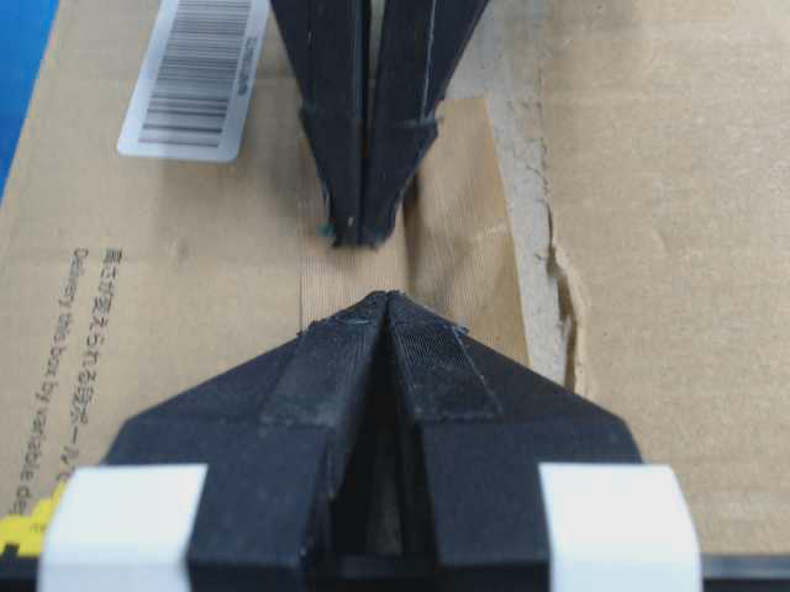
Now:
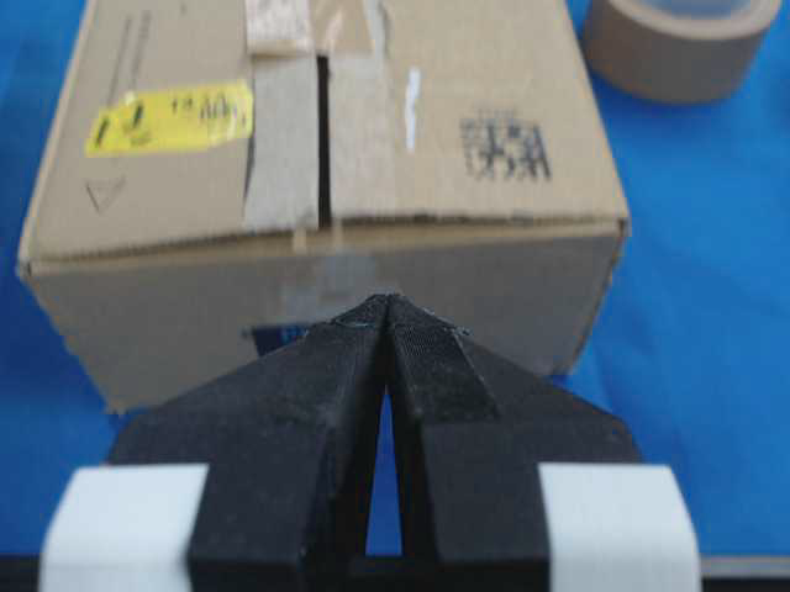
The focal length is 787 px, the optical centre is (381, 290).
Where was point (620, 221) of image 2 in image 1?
out of view
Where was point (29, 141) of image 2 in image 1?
out of view
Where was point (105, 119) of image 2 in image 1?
out of view
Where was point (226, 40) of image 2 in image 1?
[212, 347]
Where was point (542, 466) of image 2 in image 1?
on the gripper
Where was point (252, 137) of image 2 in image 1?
out of view
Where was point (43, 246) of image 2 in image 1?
out of view
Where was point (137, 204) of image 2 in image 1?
out of view
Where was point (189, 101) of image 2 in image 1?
hidden
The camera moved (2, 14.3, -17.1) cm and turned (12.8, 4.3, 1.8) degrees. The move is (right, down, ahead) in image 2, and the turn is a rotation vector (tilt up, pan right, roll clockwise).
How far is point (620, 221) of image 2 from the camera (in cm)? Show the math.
Same point in image 1: out of view, so can't triangulate
Estimated depth ≈ 26.2 cm
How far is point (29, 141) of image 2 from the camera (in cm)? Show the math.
Same point in image 1: out of view, so can't triangulate
Estimated depth ≈ 41.7 cm
